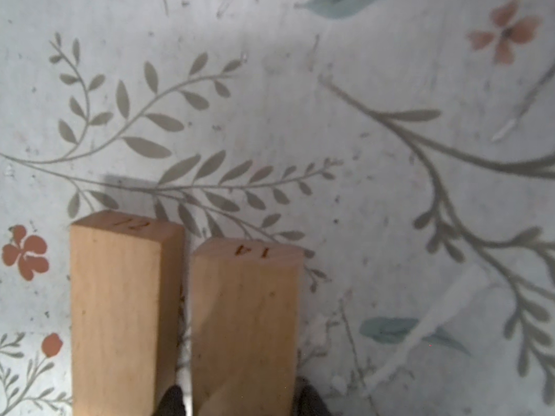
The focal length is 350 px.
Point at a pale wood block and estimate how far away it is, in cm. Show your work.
Position in the image: (244, 274)
Endpoints: (192, 381), (293, 388)
Span in the image = √((293 - 192)² + (388 - 381)²) = 101 px
Physical span ≈ 2.4 cm
Depth = focal length · physical span / span in the image = 350 · 2.4 / 101 = 8.3 cm
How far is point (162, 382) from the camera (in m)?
0.09
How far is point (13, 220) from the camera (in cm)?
10.7
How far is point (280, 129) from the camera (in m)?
0.08
